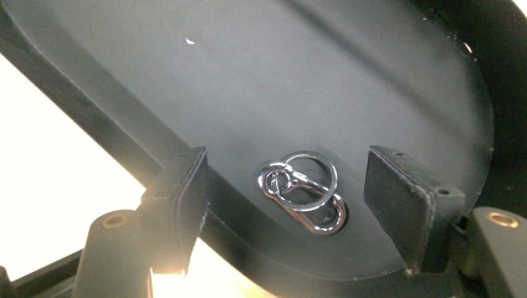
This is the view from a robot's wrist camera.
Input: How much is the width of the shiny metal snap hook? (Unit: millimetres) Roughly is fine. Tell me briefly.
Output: Looks like 44 millimeters.
